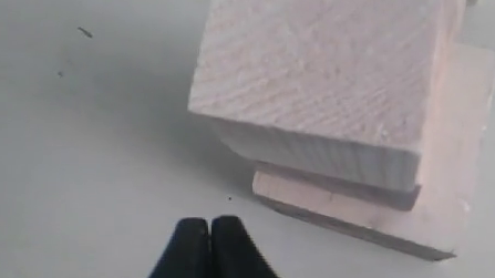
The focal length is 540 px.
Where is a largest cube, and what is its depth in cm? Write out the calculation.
Pixel: (319, 68)
Edge pixels: (210, 16), (442, 66)
Size in pixels = √((442 - 210)² + (66 - 16)²) = 237 px
Physical size ≈ 5.1 cm
Depth = focal length × physical size / size in pixels = 540 × 5.1 / 237 = 11.6 cm
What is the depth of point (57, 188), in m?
0.345
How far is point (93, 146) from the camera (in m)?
0.346
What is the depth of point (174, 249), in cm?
10.0
